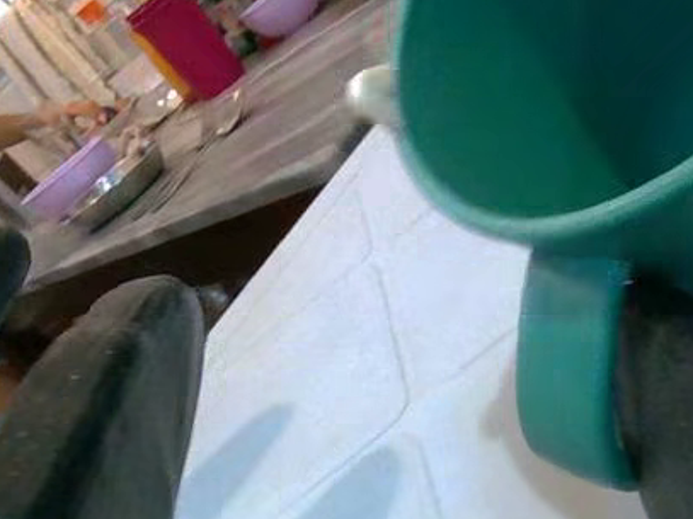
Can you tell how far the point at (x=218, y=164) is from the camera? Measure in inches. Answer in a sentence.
The camera is separated from the point at (x=218, y=164) by 27.3 inches.
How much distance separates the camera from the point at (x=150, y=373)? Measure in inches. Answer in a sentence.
From the viewpoint of this photo, the point at (x=150, y=373) is 3.0 inches away.
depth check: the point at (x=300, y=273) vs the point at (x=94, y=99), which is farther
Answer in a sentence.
Comparing the point at (x=300, y=273) with the point at (x=94, y=99), the object at greater depth is the point at (x=94, y=99).
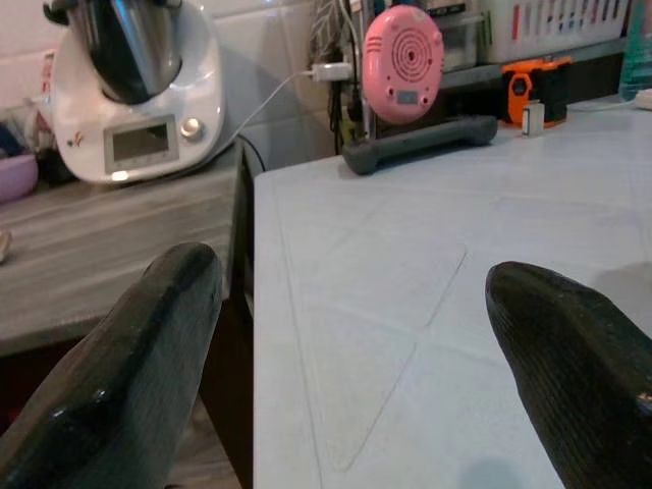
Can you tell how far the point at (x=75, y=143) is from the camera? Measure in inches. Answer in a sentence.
The camera is separated from the point at (x=75, y=143) by 26.5 inches.
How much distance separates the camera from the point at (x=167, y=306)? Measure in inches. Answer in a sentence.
From the viewpoint of this photo, the point at (x=167, y=306) is 2.8 inches away.
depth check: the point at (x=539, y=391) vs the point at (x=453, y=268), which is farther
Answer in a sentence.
Comparing the point at (x=539, y=391) with the point at (x=453, y=268), the object at greater depth is the point at (x=453, y=268).
